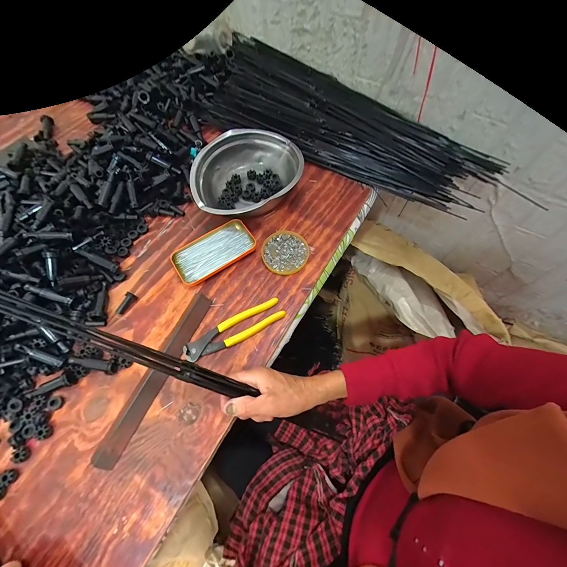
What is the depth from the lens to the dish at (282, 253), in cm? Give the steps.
Opposite edges: (261, 253), (309, 253)
Real size across the line of sight ≈ 8.7 cm
Size in pixels = 309 - 261 = 48 px
Focal length ≈ 280 px
Distance = focal length × real size / size in pixels = 280 × 8.7 / 48 = 50.8 cm
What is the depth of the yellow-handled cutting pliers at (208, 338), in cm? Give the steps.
Opposite edges: (185, 359), (283, 310)
Real size across the line of sight ≈ 17.3 cm
Size in pixels = √((283 - 185)² + (359 - 310)²) = 110 px
Distance = focal length × real size / size in pixels = 280 × 17.3 / 110 = 44.0 cm
